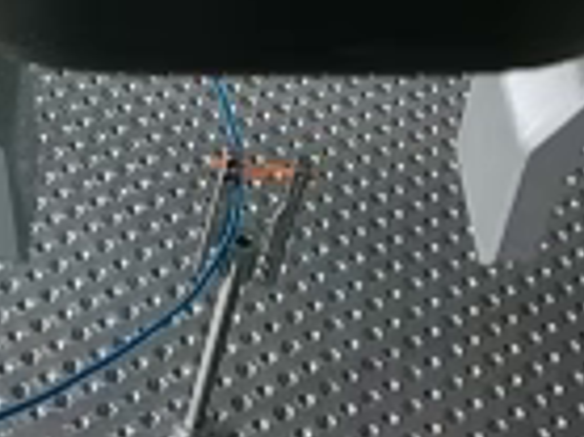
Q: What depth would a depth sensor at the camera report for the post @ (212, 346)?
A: 53.3 cm
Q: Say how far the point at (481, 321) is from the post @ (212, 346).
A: 18.3 cm
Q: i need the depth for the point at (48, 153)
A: 68.3 cm
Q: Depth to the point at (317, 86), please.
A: 77.6 cm
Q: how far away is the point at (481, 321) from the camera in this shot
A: 66.4 cm
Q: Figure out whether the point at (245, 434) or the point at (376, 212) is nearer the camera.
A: The point at (245, 434)
